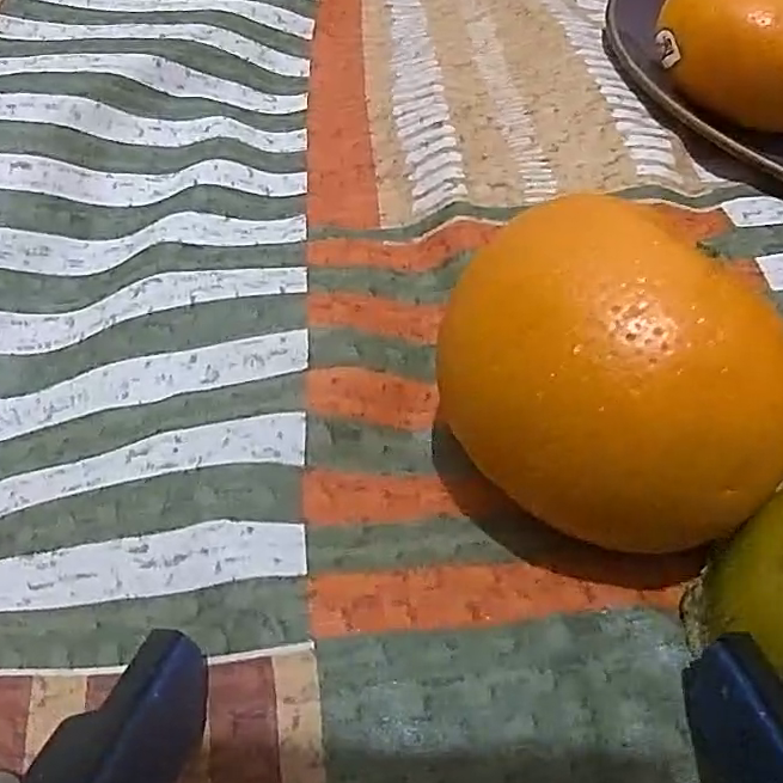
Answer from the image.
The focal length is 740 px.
[request] If the orange near 619,379 were slid straight up to the top edge of the photo, would it still be in the right half?
[reply] yes
[request] Suppose the picture is shown in a mirror. Does the patchwork striped cloth near 48,358 then appear on the left?
[reply] no
[request] Suppose two copies of the patchwork striped cloth near 48,358 slid sideways at the same speed in opposite directions. Which way, right or left, is the one that exits the photo last going?
[reply] right
